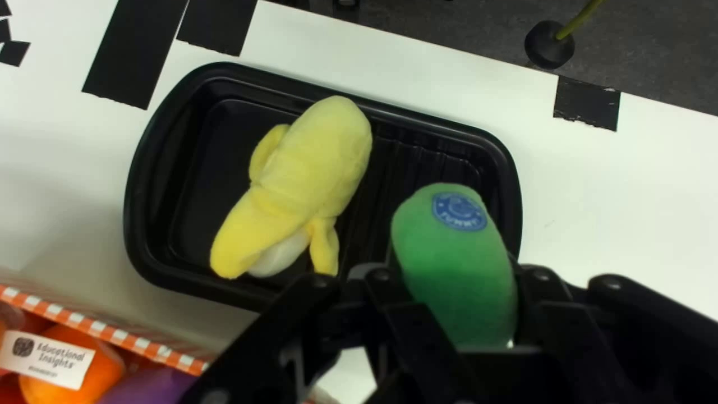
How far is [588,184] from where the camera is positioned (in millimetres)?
309

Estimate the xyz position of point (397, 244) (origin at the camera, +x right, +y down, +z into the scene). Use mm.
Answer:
(14, 15, 151)

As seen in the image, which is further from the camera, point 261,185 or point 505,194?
point 505,194

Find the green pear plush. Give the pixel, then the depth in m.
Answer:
(459,253), 0.138 m

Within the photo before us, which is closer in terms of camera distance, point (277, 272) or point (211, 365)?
point (211, 365)

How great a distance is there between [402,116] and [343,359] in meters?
0.173

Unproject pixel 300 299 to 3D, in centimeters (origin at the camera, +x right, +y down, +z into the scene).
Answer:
(-1.6, 2.6, 11.3)

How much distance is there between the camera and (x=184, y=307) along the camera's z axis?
0.932 feet

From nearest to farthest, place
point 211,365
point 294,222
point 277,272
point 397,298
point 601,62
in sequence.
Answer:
point 211,365 < point 397,298 < point 294,222 < point 277,272 < point 601,62

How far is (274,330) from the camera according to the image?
100 mm

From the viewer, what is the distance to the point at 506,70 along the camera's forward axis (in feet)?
1.048

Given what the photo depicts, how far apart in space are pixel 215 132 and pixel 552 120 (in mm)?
253

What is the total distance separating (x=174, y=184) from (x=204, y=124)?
0.049 metres

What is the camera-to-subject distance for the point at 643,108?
318 mm

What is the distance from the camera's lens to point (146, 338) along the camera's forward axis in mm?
198

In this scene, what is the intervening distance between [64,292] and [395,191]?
0.784 ft

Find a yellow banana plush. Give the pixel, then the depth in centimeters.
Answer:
[314,168], 23.9 centimeters

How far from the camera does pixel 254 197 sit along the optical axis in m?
0.233

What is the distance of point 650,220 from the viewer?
30.6 cm
